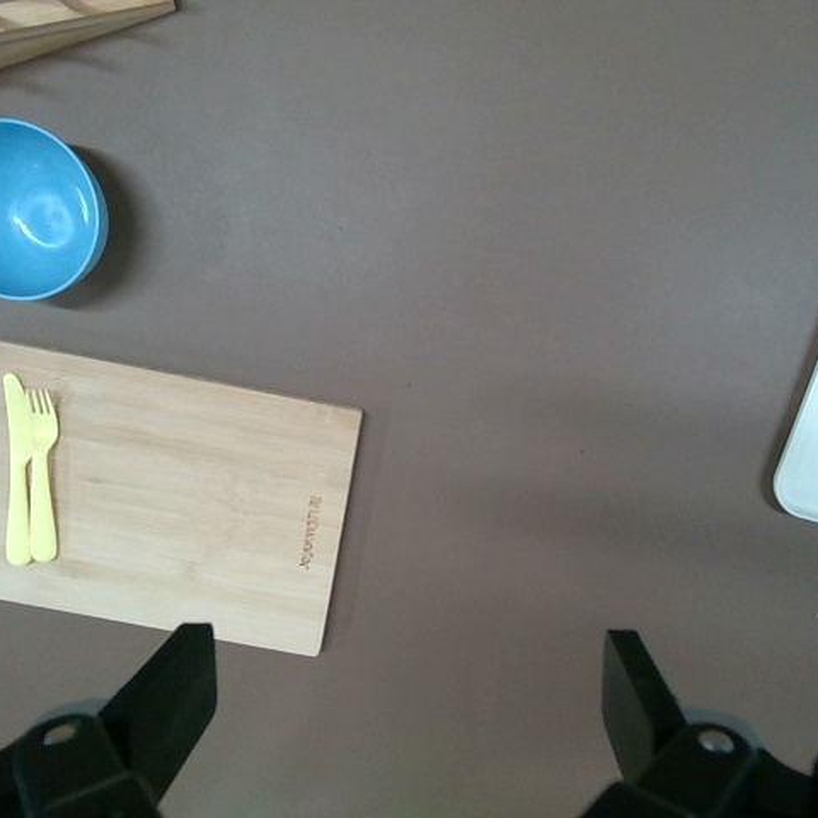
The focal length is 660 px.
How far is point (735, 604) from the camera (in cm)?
63.1
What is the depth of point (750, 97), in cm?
55.4
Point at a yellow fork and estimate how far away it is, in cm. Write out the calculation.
Pixel: (43, 413)
Edges: (42, 390), (44, 561)
Apparent size = sqrt((44 - 42)**2 + (561 - 390)**2) = 171 px
Real size ~ 15.5 cm
Depth = focal length * real size / apparent size = 660 * 15.5 / 171 = 59.8 cm
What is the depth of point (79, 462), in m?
0.58
